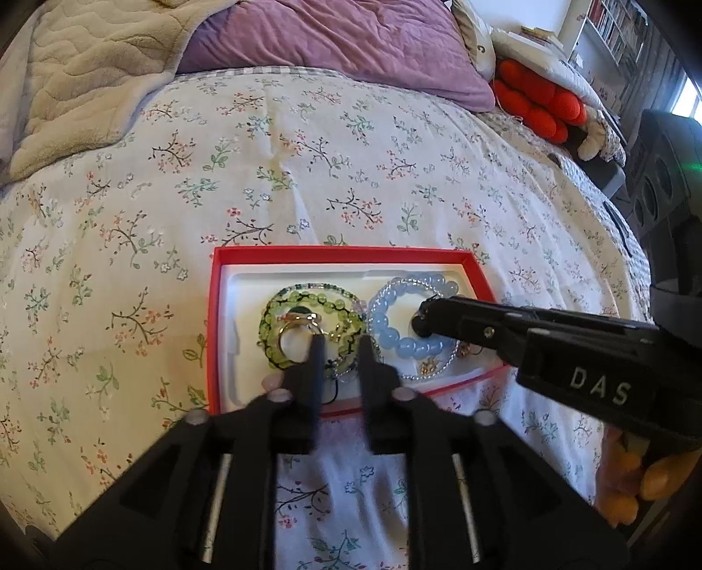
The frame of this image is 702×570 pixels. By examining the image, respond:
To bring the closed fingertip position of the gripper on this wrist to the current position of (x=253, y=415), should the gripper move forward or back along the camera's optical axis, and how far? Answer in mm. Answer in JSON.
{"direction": "back", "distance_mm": 61}

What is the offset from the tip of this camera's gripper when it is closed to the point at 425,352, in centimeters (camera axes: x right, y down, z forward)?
(5.1, 1.0, 2.0)

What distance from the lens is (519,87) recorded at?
59.1 centimetres

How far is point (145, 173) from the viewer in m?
0.225

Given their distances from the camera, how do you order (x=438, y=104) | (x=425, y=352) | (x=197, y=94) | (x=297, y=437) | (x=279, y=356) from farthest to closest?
(x=438, y=104)
(x=197, y=94)
(x=425, y=352)
(x=279, y=356)
(x=297, y=437)

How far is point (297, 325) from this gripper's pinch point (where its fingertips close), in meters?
0.023

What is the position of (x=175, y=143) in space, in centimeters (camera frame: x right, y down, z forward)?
(-18.2, -14.8, 23.4)

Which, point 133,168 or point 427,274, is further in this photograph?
point 133,168

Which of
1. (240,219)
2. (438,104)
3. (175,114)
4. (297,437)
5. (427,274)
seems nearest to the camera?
(297,437)

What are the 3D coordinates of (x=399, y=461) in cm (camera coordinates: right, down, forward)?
(3.9, 12.1, 14.4)

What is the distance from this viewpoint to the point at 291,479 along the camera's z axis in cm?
12.4

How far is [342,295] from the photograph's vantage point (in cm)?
15.9

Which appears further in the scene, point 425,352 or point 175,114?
point 175,114

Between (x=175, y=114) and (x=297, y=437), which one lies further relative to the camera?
(x=175, y=114)

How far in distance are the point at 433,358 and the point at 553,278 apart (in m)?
0.270

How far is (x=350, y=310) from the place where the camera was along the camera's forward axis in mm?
155

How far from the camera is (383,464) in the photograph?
0.141 metres

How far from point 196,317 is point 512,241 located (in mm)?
359

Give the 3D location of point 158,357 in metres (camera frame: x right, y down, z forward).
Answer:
(-0.117, 0.052, 0.140)

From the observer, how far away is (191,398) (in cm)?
13.4

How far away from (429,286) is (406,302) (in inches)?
0.89

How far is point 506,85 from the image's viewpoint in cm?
63.5

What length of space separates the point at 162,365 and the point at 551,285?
1.363ft

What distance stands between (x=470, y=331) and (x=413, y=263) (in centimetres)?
7.9

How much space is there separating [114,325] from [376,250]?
191mm

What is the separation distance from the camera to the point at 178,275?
0.175m

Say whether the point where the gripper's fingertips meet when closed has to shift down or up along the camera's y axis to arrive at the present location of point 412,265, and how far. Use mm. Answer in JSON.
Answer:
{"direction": "up", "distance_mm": 42}
